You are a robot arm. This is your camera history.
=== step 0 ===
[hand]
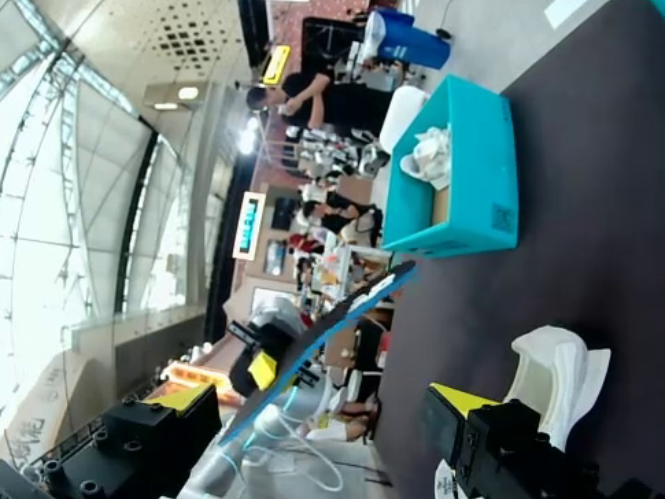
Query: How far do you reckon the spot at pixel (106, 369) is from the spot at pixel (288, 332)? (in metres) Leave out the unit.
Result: 5.77
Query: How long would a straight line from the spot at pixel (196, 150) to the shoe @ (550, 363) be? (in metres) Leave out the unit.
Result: 7.35
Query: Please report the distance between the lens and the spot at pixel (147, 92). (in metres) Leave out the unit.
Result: 4.67
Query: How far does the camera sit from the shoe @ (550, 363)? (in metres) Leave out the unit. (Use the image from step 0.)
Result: 0.20
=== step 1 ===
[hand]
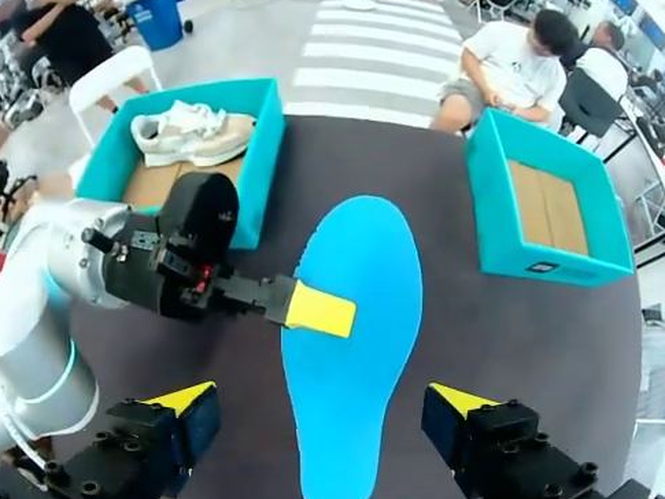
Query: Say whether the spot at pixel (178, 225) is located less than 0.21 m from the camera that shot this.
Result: yep
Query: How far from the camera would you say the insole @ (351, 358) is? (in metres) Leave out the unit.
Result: 0.17
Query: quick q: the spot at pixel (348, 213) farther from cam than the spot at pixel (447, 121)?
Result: nope
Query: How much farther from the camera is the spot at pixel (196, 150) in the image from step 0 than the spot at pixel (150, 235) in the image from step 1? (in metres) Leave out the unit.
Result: 6.00
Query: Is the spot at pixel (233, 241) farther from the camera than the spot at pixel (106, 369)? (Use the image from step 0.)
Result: yep
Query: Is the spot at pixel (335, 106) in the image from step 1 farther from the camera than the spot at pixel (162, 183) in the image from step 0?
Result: nope
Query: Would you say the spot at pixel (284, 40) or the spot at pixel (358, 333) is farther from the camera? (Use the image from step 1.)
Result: spot at pixel (284, 40)
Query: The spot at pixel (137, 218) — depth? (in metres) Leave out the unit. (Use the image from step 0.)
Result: 5.13
